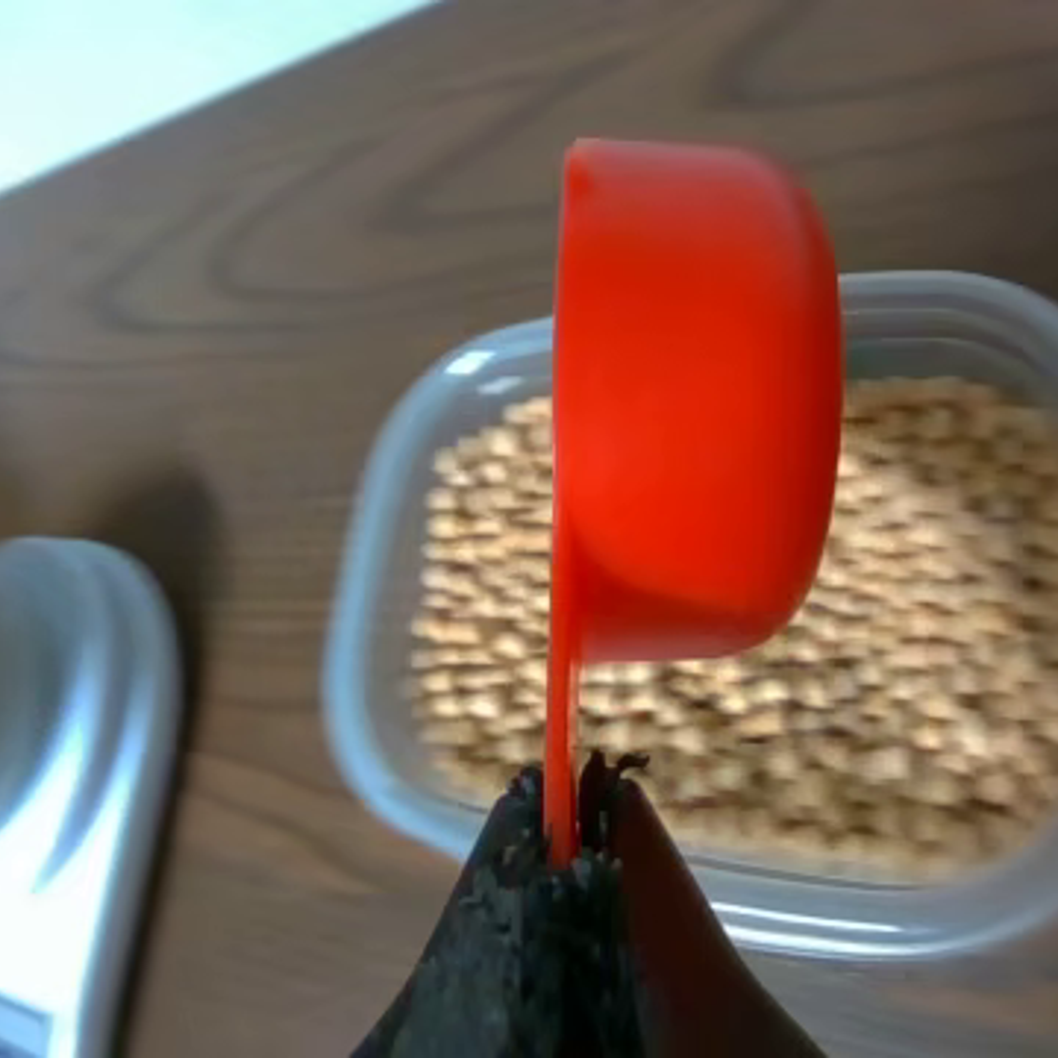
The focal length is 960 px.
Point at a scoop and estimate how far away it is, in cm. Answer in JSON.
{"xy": [700, 368], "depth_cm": 8.8}
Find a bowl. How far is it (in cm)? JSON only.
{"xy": [941, 324], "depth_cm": 17.3}
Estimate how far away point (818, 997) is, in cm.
21.0
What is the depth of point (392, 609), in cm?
22.3
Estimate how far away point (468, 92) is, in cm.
37.4
